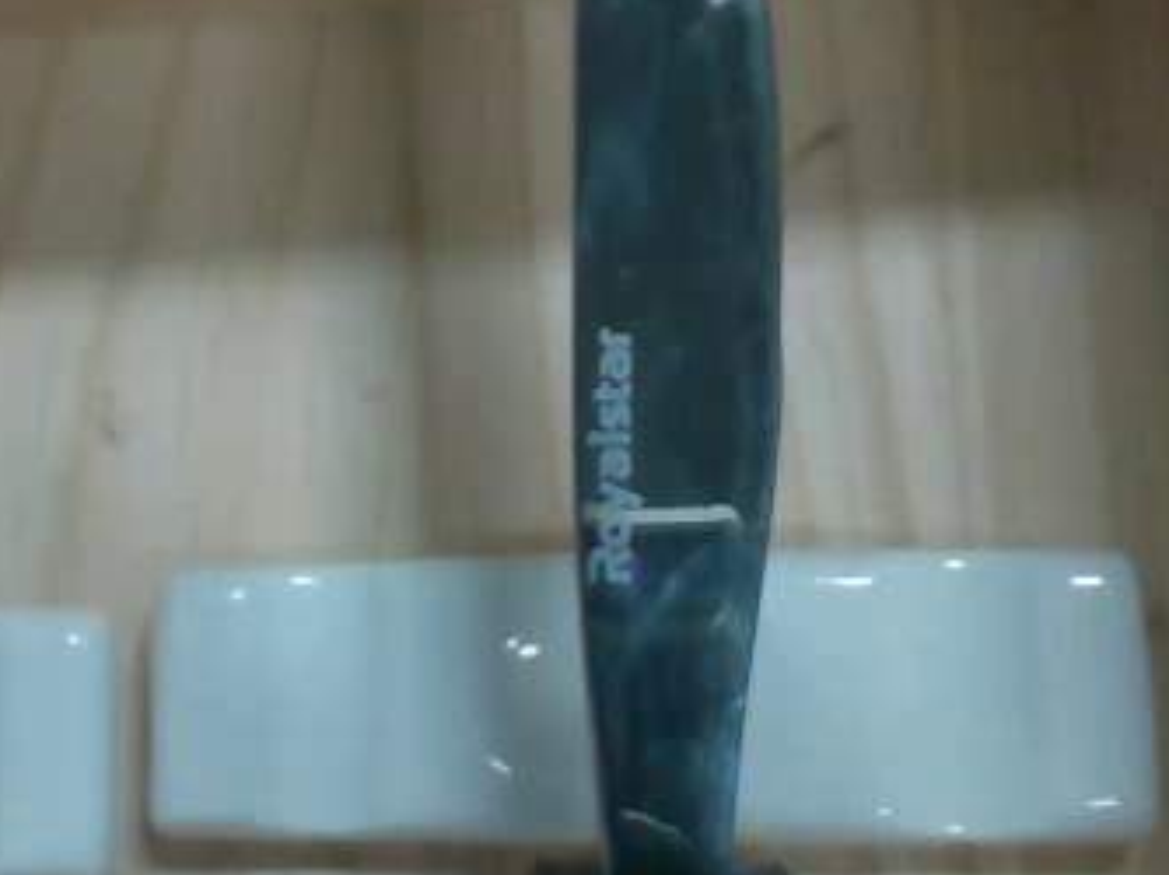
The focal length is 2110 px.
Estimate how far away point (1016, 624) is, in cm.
24.3
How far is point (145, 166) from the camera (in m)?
0.274
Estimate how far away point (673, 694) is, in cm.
18.0
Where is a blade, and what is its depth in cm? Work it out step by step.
Position in the image: (670, 351)
Opposite edges: (575, 385), (778, 385)
Apparent size = 778 - 575 = 203 px
Real size ≈ 1.7 cm
Distance from the camera = focal length * real size / apparent size = 2110 * 1.7 / 203 = 17.7 cm
